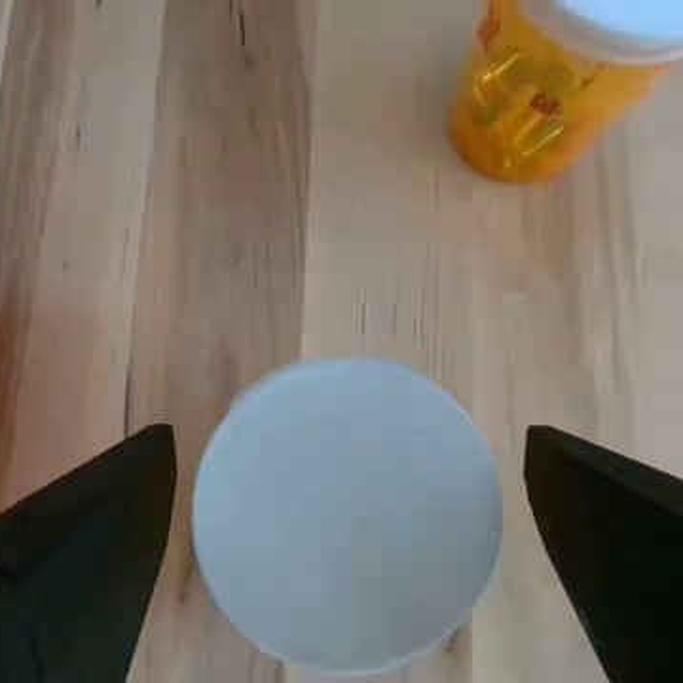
Input: To tow the round white cap at pixel [348, 492] farther from the orange bottle at pixel [570, 55], which way should the robot drag it, right or left?
A: right
B: left
Output: B
Input: If you slide a card upward over the picture from the bottom, which of the orange bottle at pixel [570, 55] or the round white cap at pixel [348, 492] disappears sooner?
A: the round white cap
B: the orange bottle
Output: A
Input: If the wrist camera were rolled a half turn about its viewing axis before the shot, which side of the orange bottle at pixel [570, 55] would the round white cap at pixel [348, 492] appear on, left or right?
A: left
B: right
Output: B
